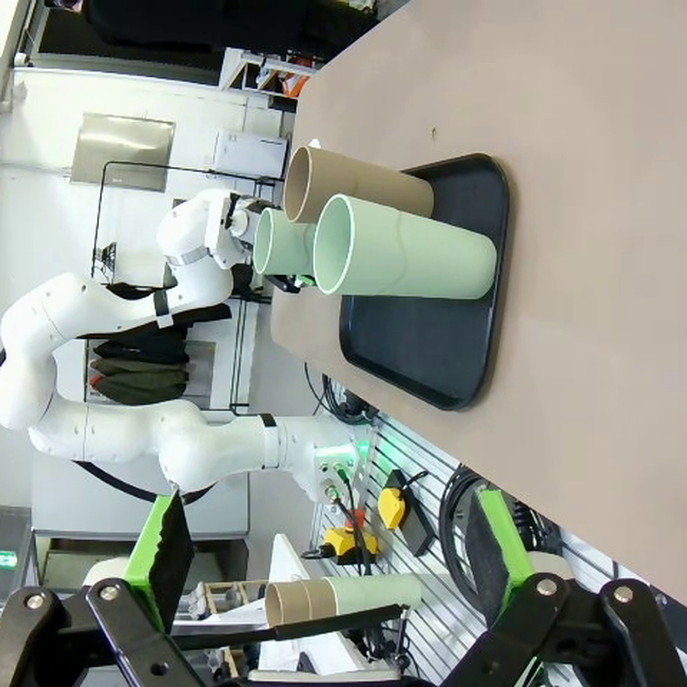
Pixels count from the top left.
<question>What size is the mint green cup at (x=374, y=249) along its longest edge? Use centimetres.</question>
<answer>About 17.3 centimetres.</answer>
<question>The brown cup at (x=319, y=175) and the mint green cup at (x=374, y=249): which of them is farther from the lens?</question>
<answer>The brown cup.</answer>
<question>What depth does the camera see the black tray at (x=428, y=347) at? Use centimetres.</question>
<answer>About 57.7 centimetres.</answer>
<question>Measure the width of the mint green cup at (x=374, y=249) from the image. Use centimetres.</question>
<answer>About 7.1 centimetres.</answer>
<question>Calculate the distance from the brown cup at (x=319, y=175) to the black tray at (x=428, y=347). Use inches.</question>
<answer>About 8.8 inches.</answer>
